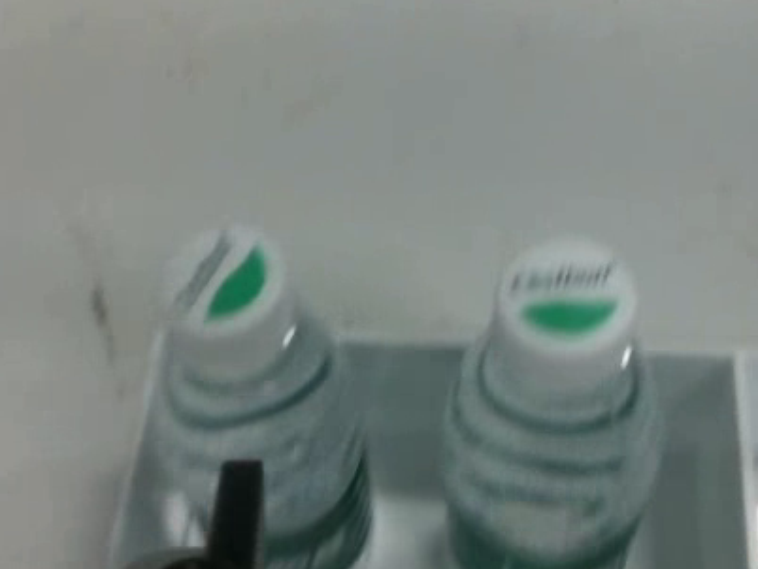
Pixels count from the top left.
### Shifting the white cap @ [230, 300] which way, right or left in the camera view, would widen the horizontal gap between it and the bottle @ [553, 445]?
Left.

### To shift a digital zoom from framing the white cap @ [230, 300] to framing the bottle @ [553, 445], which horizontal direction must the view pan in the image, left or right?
Right.

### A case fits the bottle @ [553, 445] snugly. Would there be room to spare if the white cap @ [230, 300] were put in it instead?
Yes.

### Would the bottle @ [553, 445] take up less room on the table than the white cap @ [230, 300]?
No.

